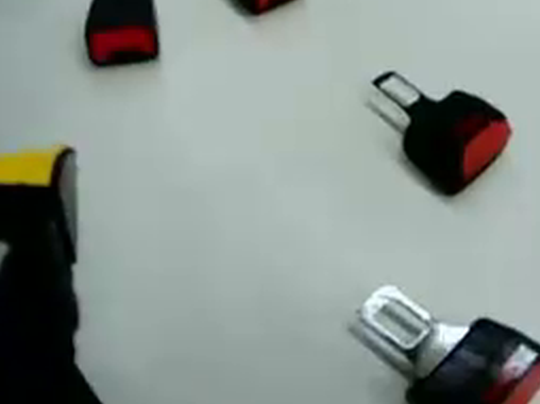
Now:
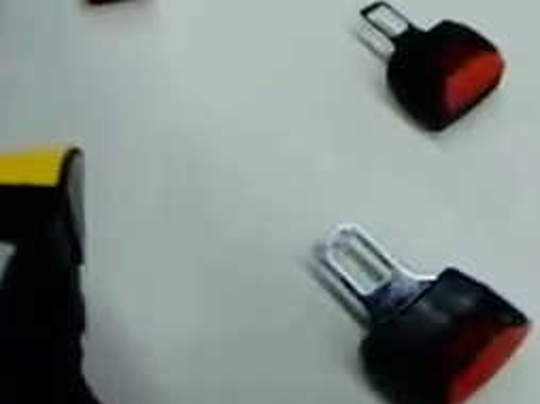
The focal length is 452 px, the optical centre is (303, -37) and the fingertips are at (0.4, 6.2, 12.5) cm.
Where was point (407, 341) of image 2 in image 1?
[450, 385]
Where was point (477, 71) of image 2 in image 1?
[487, 138]
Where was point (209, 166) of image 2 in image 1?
[237, 237]
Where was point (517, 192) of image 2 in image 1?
[529, 246]
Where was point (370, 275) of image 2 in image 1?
[409, 331]
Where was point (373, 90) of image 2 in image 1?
[389, 158]
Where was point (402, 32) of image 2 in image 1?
[415, 102]
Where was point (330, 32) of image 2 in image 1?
[343, 102]
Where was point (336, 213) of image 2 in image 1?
[367, 278]
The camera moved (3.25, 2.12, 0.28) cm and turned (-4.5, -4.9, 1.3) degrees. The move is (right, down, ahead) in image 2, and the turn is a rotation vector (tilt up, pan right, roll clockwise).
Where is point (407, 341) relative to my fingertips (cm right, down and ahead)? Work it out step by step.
Match in image 1: (450, 385)
Lens distortion: too large to triangulate
Estimated depth ≈ 10.6 cm
Right of the camera ≈ 3.4 cm
Down from the camera ≈ 12.4 cm
Offset = (right, down, depth) − fingertips = (3.4, 12.4, 10.6) − (0.4, 6.2, 12.5) = (3.0, 6.2, -1.9) cm
If I closed now, would that point be between the fingertips? no
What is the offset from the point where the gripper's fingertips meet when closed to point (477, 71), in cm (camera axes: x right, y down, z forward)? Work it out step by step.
Match in image 1: (487, 138)
Lens distortion: too large to triangulate
Estimated depth ≈ 20.3 cm
Right of the camera ≈ 8.4 cm
Down from the camera ≈ 5.2 cm
Offset = (right, down, depth) − fingertips = (8.4, 5.2, 20.3) − (0.4, 6.2, 12.5) = (8.0, -1.0, 7.8) cm
If I closed now, would that point be between the fingertips? no
